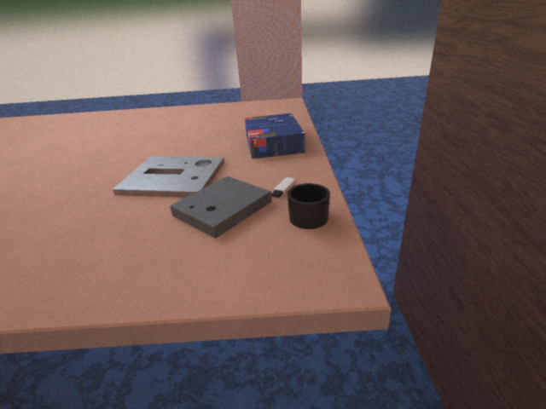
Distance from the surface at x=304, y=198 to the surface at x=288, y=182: 66mm
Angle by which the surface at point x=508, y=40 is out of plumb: 0°
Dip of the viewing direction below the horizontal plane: 31°
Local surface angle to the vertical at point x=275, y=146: 0°
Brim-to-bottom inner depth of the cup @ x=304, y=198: 33mm
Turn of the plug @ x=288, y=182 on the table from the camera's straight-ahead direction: 30°
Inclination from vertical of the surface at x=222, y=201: 90°
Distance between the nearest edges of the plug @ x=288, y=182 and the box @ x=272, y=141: 98mm
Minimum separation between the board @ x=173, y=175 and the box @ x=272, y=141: 47mm
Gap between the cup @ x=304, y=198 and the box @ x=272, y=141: 178mm
